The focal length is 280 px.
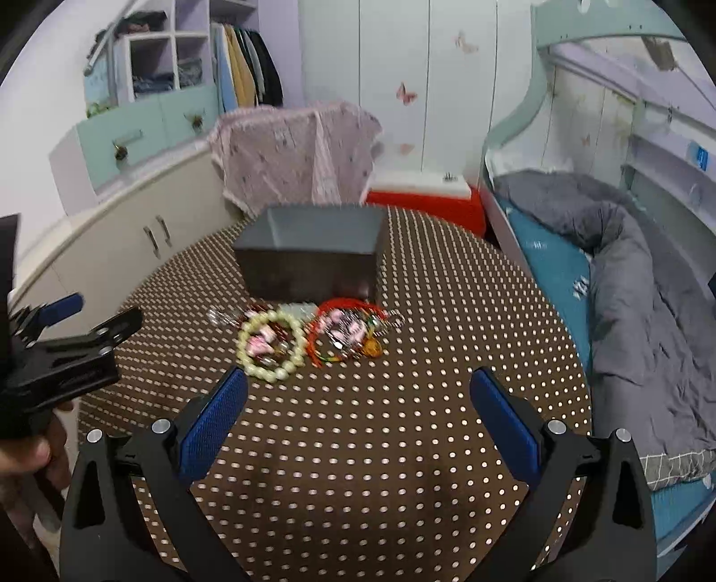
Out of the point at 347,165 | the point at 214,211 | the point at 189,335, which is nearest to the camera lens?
the point at 189,335

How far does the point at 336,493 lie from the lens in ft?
0.469

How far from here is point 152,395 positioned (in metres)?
0.191

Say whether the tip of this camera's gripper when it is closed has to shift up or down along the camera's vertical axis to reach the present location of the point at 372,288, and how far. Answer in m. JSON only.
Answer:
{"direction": "up", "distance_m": 0.039}

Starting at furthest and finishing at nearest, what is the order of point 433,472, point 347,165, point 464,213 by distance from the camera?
point 464,213 → point 347,165 → point 433,472

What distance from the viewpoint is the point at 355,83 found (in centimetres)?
127.3

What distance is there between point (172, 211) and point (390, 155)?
127.0 centimetres

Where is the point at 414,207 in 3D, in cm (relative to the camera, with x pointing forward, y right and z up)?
(140.1, 30.7, 45.2)

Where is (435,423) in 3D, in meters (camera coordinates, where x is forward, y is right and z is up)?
(0.179, 0.057, -0.095)

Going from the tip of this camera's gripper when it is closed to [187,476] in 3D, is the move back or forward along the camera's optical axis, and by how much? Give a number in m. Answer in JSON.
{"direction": "back", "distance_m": 0.076}

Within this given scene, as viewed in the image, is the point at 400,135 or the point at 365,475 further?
the point at 400,135

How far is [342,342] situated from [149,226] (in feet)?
2.730

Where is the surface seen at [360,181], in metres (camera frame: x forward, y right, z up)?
(1.319, 0.017, 0.555)

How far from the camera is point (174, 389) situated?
19.9 centimetres

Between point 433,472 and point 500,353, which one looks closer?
point 433,472

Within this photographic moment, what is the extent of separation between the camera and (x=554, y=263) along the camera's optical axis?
0.776 m

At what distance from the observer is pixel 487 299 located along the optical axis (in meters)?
0.273

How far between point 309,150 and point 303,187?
0.151 m

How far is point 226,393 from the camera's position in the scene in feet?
0.291

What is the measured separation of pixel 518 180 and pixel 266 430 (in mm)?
1447

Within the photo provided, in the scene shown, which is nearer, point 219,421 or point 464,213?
point 219,421

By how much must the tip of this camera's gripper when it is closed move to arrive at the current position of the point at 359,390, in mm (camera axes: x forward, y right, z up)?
(75, 1, -39)

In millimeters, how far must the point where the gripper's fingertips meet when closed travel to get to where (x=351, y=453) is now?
81

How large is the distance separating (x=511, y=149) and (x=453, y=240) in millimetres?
1463

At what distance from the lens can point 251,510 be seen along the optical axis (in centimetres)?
12.9

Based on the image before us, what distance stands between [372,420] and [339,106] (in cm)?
128.7

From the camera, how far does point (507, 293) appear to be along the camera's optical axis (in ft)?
0.920
